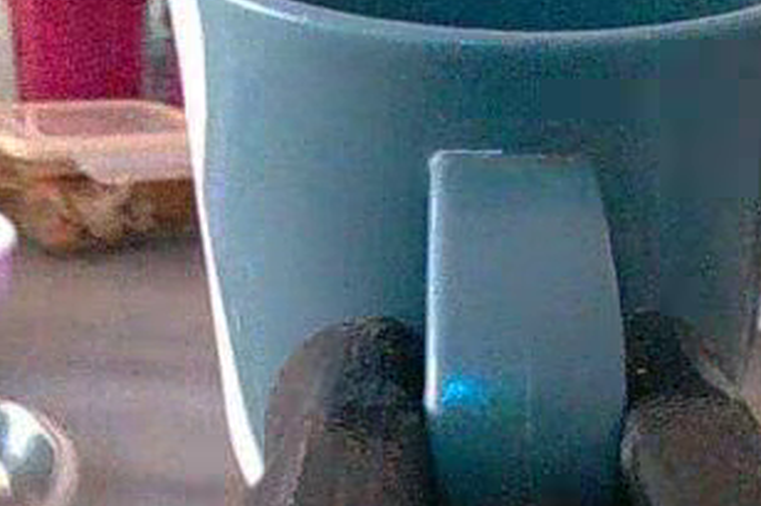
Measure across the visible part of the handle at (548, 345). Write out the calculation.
True size ≈ 1.5 cm
Opposite edges: (428, 345), (623, 345)
Size in pixels = 623 − 428 = 195 px
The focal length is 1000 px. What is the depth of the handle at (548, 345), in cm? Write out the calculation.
Depth = focal length × true size ÷ size in pixels = 1000 × 1.5 ÷ 195 = 7.7 cm
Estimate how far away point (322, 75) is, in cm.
9.3
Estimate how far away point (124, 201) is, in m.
0.58
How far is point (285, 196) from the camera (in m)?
0.10
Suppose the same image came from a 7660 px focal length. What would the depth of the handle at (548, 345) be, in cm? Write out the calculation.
Depth = focal length × true size ÷ size in pixels = 7660 × 1.5 ÷ 195 = 58.9 cm
